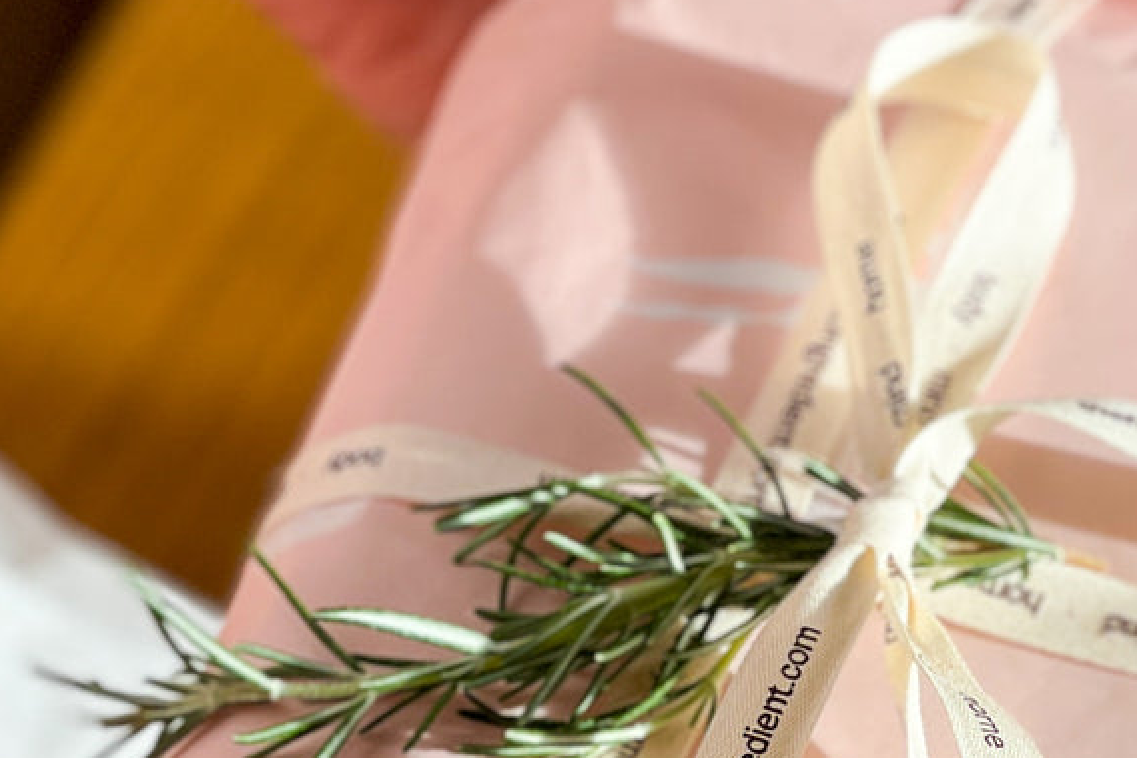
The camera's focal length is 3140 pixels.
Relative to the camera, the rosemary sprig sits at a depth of 35.5 centimetres.
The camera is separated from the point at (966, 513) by 36.6 centimetres.
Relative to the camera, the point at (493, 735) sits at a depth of 36.4 centimetres.
